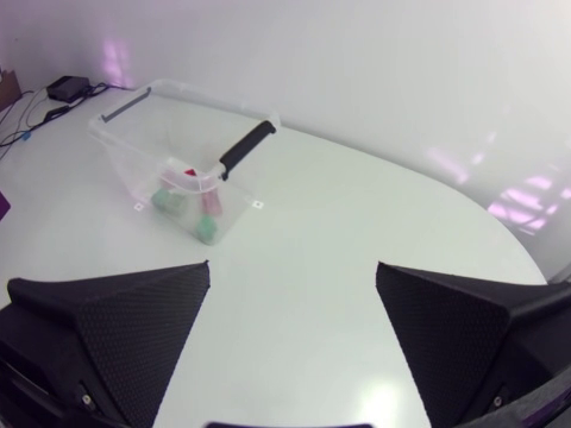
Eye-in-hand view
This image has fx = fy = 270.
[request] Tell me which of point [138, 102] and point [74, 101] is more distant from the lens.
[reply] Point [74, 101]
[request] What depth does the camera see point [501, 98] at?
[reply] 398 mm
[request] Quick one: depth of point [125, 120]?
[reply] 416 mm
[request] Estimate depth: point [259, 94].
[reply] 641 mm
